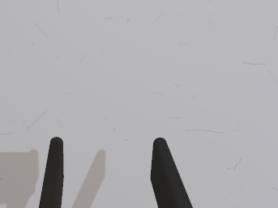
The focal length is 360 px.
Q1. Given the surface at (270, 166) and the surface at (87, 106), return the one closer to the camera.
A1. the surface at (87, 106)

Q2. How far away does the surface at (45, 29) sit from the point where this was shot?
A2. 199 mm

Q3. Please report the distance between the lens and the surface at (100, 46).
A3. 208 mm

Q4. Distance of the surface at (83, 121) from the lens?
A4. 228 mm

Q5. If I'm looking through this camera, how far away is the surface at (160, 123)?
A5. 235 mm

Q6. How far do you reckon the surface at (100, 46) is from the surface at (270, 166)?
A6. 142 mm

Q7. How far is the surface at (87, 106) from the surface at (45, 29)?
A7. 55 mm

